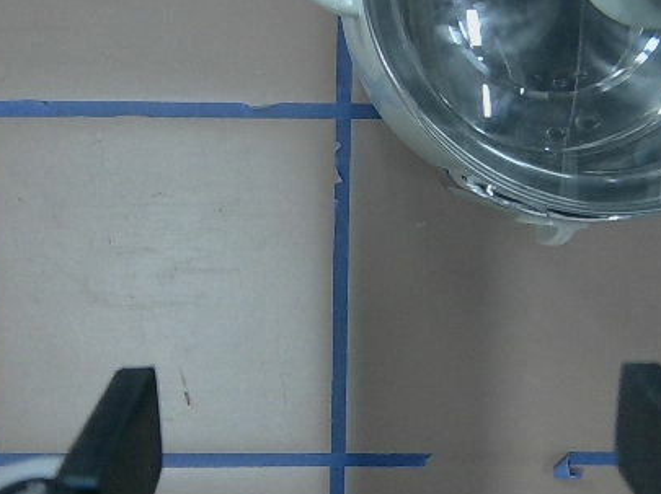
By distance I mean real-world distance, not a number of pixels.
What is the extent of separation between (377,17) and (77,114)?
0.234 meters

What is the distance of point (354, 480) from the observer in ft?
1.691

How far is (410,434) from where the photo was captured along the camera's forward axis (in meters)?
0.512

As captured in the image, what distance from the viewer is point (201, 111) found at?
47.9 centimetres

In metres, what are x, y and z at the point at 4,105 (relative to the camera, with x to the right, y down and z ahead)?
(-0.209, -0.091, 0.478)

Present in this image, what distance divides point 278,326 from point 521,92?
9.07 inches

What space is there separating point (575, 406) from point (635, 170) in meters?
0.217

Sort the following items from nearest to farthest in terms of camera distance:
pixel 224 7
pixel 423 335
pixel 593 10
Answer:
1. pixel 593 10
2. pixel 224 7
3. pixel 423 335

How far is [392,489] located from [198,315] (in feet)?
0.575

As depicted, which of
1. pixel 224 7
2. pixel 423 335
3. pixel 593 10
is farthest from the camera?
pixel 423 335

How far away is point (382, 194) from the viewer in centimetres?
49.1

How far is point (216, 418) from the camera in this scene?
0.508 metres

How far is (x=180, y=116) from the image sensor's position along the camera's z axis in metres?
0.479

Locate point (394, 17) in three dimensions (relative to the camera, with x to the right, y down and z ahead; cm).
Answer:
(2.9, -10.4, 33.7)

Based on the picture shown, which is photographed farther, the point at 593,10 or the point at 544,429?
the point at 544,429

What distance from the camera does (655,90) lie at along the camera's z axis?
1.156ft

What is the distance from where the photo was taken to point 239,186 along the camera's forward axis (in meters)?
0.488

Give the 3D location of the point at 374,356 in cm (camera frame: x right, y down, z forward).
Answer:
(2.9, 7.2, 50.5)

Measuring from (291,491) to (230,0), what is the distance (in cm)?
32.6

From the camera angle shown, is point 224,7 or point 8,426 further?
point 8,426

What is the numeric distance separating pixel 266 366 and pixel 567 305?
202mm

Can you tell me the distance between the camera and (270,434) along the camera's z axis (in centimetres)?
51.0

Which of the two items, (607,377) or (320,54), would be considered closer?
(320,54)
